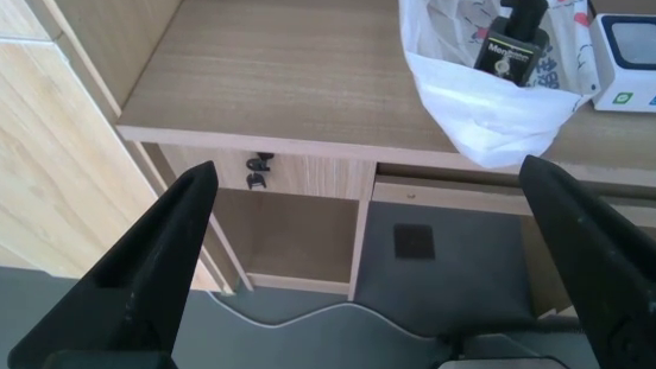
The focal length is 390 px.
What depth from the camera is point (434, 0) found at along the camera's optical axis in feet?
1.941

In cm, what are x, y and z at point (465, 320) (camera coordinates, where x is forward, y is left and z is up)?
(106.9, -38.0, -37.8)

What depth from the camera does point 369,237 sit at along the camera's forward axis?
1210 mm

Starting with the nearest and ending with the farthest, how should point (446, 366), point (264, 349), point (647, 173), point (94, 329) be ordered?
point (94, 329)
point (647, 173)
point (446, 366)
point (264, 349)

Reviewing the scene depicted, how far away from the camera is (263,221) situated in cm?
107.4

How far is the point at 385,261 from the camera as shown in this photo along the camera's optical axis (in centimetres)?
116.5

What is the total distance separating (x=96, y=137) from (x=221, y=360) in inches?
28.93

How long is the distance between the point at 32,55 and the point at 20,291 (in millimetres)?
1041

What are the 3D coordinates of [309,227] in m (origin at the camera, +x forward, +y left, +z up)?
(1.072, 0.049, -0.118)

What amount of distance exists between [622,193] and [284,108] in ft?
1.527

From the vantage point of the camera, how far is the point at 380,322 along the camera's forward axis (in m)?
1.070

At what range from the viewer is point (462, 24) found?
57.7 centimetres

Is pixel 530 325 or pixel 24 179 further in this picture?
pixel 530 325

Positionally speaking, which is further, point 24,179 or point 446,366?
point 446,366

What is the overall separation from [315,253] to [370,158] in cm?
61.2

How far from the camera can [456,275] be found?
114.0 cm

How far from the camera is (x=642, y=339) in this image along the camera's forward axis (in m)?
0.075

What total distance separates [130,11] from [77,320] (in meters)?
0.512

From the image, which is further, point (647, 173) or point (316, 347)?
point (316, 347)

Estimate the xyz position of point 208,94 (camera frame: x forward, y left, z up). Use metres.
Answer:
(0.496, 0.151, 0.115)

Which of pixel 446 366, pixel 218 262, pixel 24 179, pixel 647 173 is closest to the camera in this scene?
pixel 647 173

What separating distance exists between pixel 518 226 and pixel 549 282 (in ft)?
0.863

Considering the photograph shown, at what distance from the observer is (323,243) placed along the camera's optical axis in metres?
1.048
